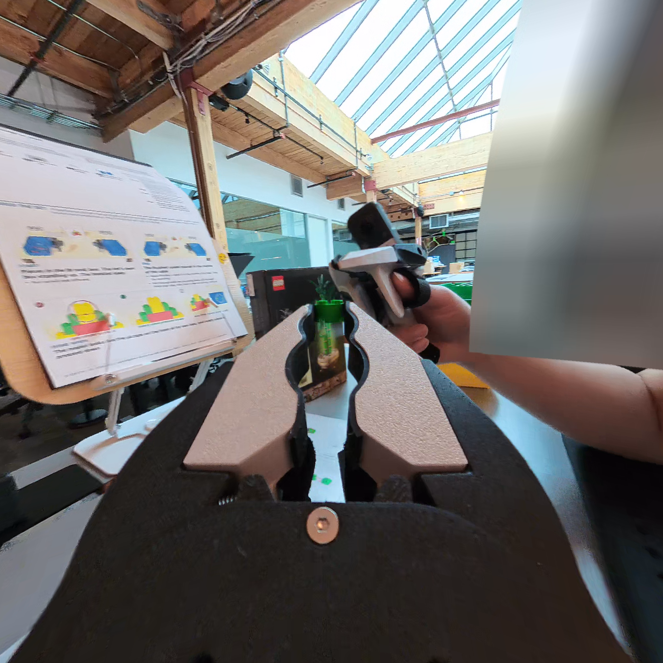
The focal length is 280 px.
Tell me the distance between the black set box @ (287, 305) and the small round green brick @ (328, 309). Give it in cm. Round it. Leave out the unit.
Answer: 38
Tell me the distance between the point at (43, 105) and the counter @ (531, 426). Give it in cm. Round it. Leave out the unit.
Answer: 534
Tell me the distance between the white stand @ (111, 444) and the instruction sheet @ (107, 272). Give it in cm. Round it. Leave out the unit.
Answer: 27
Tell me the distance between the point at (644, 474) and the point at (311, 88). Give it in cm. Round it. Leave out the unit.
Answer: 592
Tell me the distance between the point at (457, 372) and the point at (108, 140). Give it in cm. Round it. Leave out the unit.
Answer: 518
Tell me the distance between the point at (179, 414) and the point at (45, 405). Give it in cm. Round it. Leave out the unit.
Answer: 337
